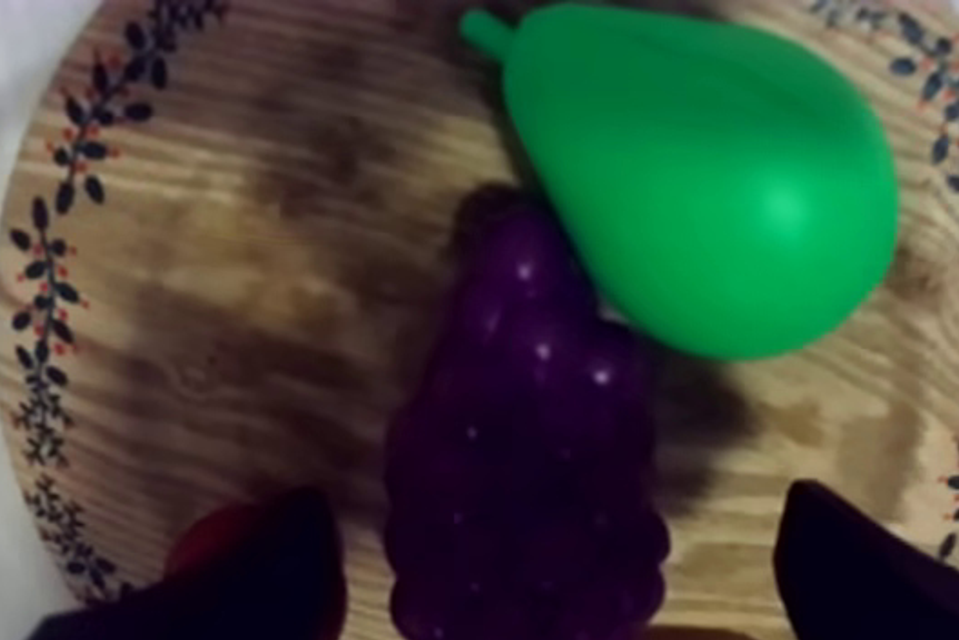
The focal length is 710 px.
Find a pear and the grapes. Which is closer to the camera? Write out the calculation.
Pear: at (711, 171), depth ≈ 11.0 cm
Grapes: at (522, 475), depth ≈ 13.5 cm
Comparison: 11.0 < 13.5
Answer: pear
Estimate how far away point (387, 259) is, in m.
0.169
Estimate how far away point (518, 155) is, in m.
0.162
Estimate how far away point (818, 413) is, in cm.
18.5
